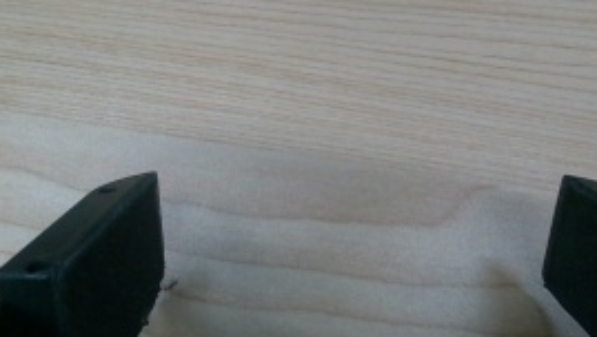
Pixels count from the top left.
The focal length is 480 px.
Q1. Give me the difference in range between the point at (x=365, y=23) and the point at (x=438, y=180), the first being farther. Use centimetres.
A1. 2.9

Q2. Please determine whether the point at (x=307, y=227) is closer to the camera than the point at (x=214, y=56). (yes/no)
A2. yes

Q3. From the camera, how far is the point at (x=584, y=87), in centimetres?
A3. 13.4

Q4. need distance the point at (x=480, y=25) to the point at (x=225, y=67)
Use centimetres.
A4. 7.8

Q5. What distance separates the point at (x=438, y=180) from the point at (x=214, y=56), in centimetres?
A5. 7.2

